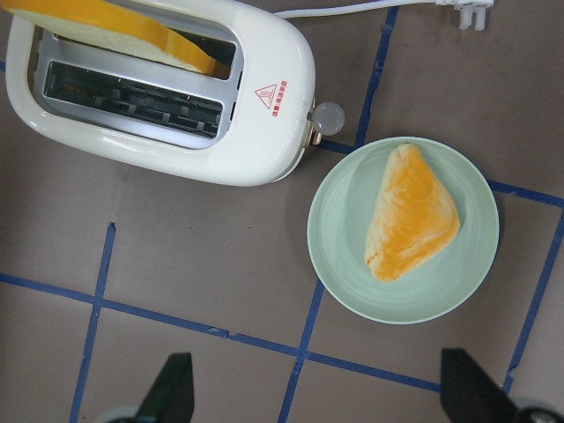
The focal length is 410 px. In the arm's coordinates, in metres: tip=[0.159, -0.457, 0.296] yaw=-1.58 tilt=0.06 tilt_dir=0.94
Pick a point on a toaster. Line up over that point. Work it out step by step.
Toaster: pixel (240, 129)
Spot straight below the gripper: (308, 252)
Offset right in the picture ≈ -0.048 m
Offset up in the picture ≈ 0.110 m
Picture right, in the arm's axes = (cos(yaw), sin(yaw)) = (cos(-1.58), sin(-1.58)) = (-0.009, -1.000)
Picture up, in the arm's axes = (-sin(yaw), cos(yaw)) = (1.000, -0.009)
Move = offset right × picture right + offset up × picture up = -0.048 × (-0.009, -1.000) + 0.110 × (1.000, -0.009) = (0.110, 0.047) m
Goal = tip + move = (0.159, -0.457) + (0.110, 0.047) = (0.269, -0.410) m
Length of the move = √(0.110² + 0.047²) = 0.120 m
Lined up before the move (within 0.02 m)? 0.120 ≥ 0.02, so no
